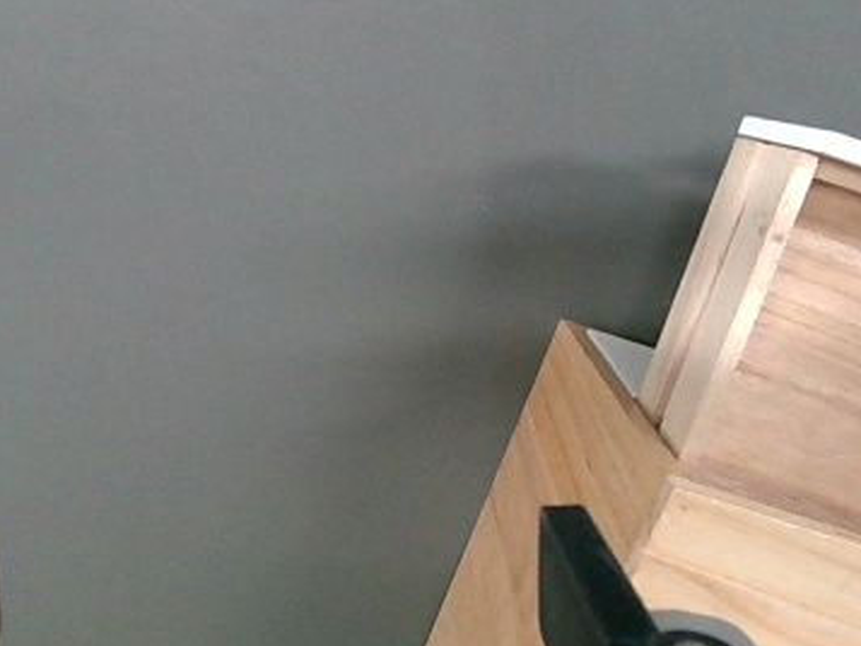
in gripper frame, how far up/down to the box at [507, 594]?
down: 0.171 metres

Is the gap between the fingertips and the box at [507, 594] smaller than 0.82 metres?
yes

